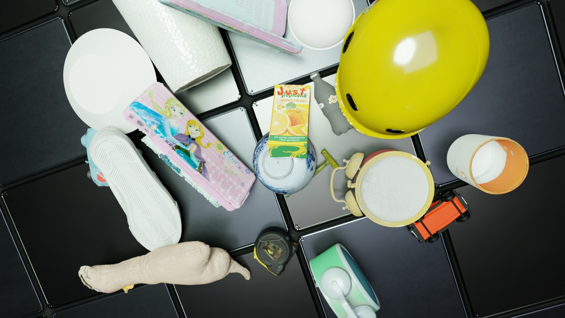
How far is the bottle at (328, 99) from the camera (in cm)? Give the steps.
Edge pixels: (314, 72), (343, 133)
Physical size parallel to the image plane: about 11.1 cm
Size in pixels = sqrt((343 - 314)^2 + (133 - 72)^2) = 68 px
Focal length: about 410 px
Distance = focal length * physical size / size in pixels = 410 * 11.1 / 68 = 66.9 cm
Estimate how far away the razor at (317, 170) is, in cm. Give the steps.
Edge pixels: (284, 196), (338, 164)
Physical size parallel to the image plane: about 10.7 cm
Size in pixels = sqrt((338 - 284)^2 + (196 - 164)^2) = 63 px
Distance = focal length * physical size / size in pixels = 410 * 10.7 / 63 = 69.6 cm
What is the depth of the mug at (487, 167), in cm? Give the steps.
Edge pixels: (447, 164), (529, 164)
Physical size parallel to the image plane: about 12.7 cm
Size in pixels = 529 - 447 = 82 px
Distance = focal length * physical size / size in pixels = 410 * 12.7 / 82 = 63.5 cm
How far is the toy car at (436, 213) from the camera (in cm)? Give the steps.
Edge pixels: (412, 234), (464, 199)
Physical size parallel to the image plane: about 10.4 cm
Size in pixels = sqrt((464 - 412)^2 + (234 - 199)^2) = 63 px
Distance = focal length * physical size / size in pixels = 410 * 10.4 / 63 = 67.7 cm
